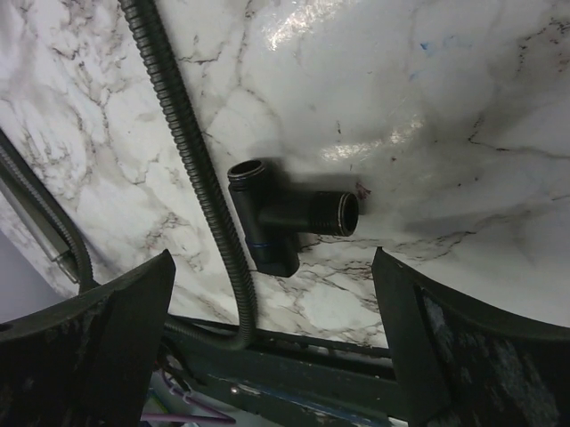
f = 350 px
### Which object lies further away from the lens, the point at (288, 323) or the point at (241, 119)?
Between the point at (288, 323) and the point at (241, 119), the greater distance from the camera belongs to the point at (288, 323).

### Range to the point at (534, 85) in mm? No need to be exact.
The point at (534, 85) appears at a camera distance of 104 millimeters.

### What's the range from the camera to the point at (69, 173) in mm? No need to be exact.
Looking through the camera, the point at (69, 173) is about 317 millimeters away.

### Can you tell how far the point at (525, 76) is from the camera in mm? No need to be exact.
Looking through the camera, the point at (525, 76) is about 104 millimeters away.

